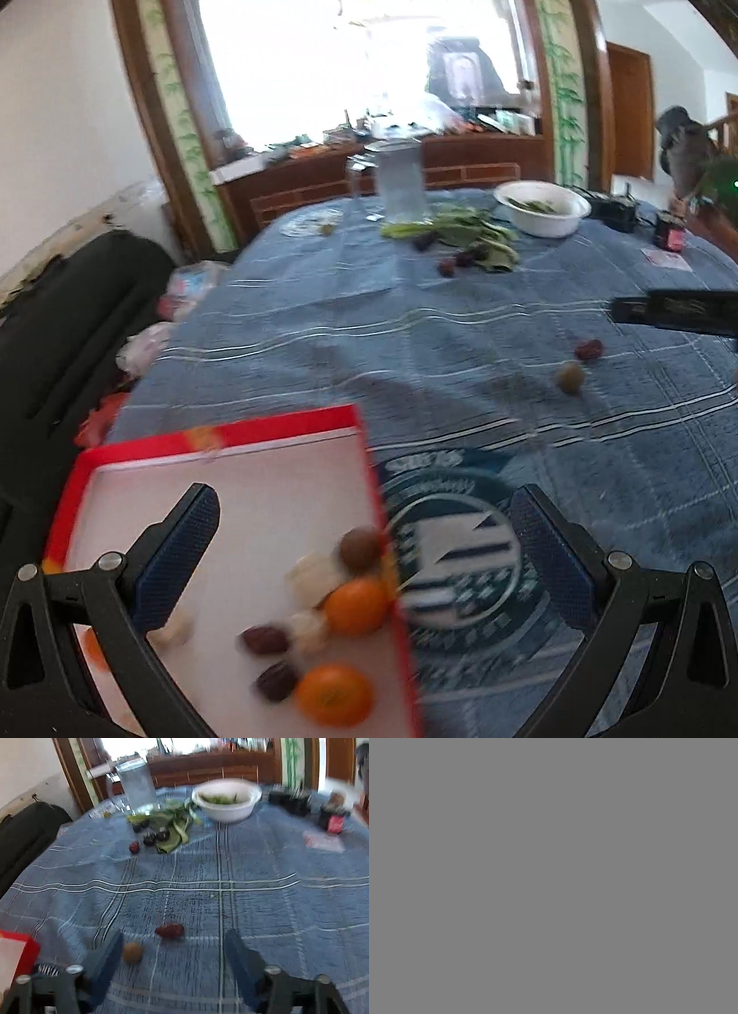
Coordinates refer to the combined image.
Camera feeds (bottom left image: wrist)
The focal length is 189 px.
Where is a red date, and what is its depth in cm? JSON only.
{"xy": [169, 930], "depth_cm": 20.3}
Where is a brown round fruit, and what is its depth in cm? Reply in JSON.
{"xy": [132, 952], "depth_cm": 18.6}
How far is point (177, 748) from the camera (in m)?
0.951
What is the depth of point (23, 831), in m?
0.891
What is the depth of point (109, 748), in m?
1.099
